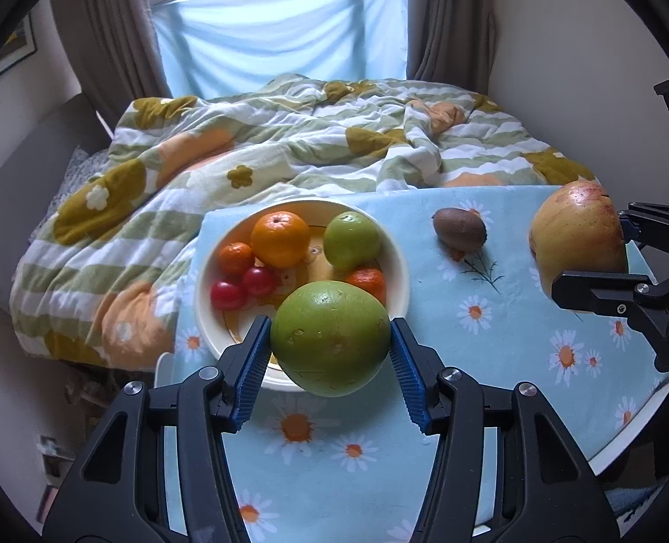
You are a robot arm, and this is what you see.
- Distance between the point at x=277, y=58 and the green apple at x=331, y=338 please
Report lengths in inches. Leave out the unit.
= 58.0
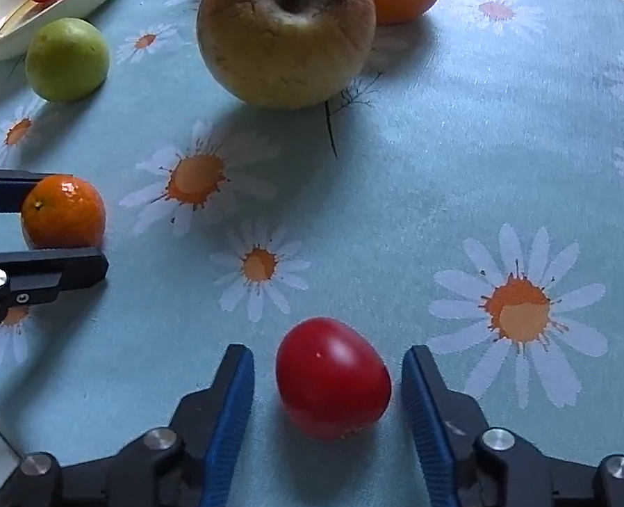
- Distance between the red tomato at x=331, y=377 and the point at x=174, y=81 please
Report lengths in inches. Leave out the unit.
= 7.0
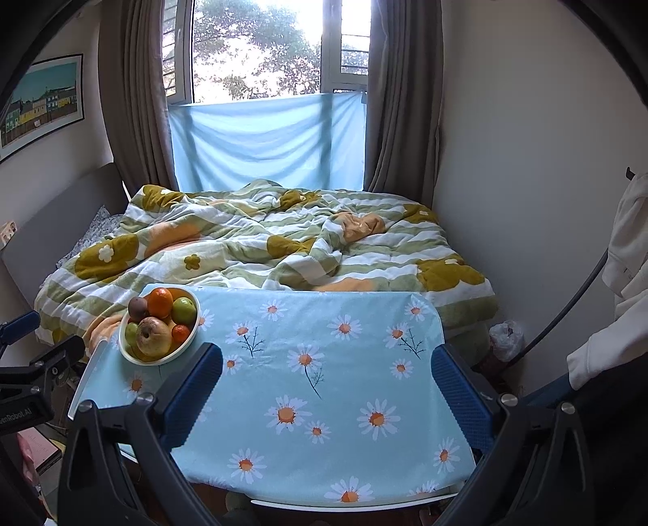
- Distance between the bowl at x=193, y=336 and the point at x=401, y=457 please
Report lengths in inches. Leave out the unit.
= 15.3
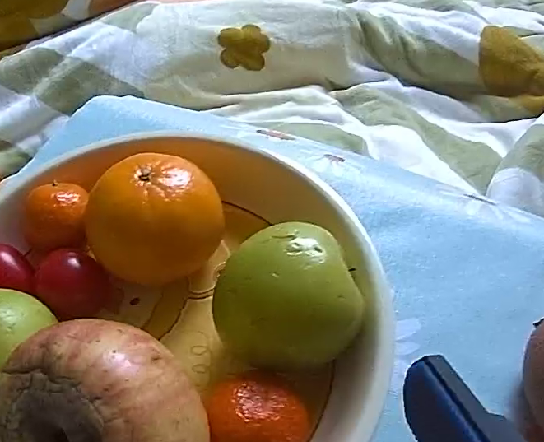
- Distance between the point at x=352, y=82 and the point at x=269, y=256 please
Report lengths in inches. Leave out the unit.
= 18.4
